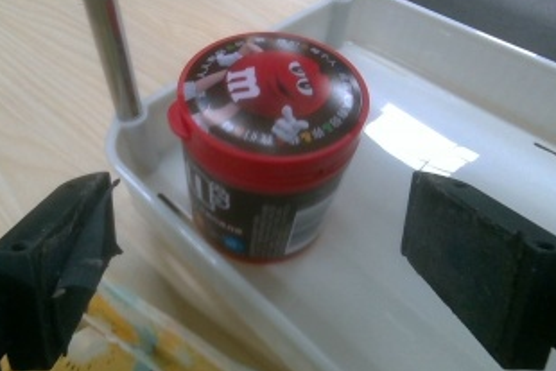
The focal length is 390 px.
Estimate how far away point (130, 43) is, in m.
0.342
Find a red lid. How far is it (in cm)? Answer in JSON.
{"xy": [269, 108], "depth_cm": 12.6}
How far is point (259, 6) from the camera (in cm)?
38.2
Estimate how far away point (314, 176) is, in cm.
12.5
